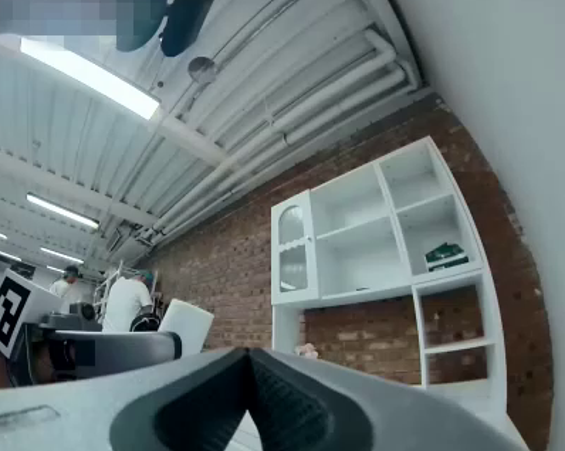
<question>What's the additional depth of the spot at pixel (193, 90) compared with the cylinder located at (188, 329), in m? Just the number.</question>
<answer>1.52</answer>
<question>I need the actual distance from the cylinder located at (188, 329) to the spot at pixel (141, 199), not the on-screen one. Measure in m. Just the number.</question>
<answer>3.60</answer>
<question>distance from camera to the spot at pixel (416, 274), in m? Just the number.</question>
<answer>1.01</answer>
<question>How far off is the spot at pixel (141, 199) from whoever took this picture, in m? Just the number.</question>
<answer>2.97</answer>
<question>What's the z-distance of the spot at pixel (112, 117) from the camera, in m? Just the number.</question>
<answer>1.73</answer>
<question>Find out if the spot at pixel (445, 182) is farther than 2.2 m from the camera</question>
<answer>No</answer>
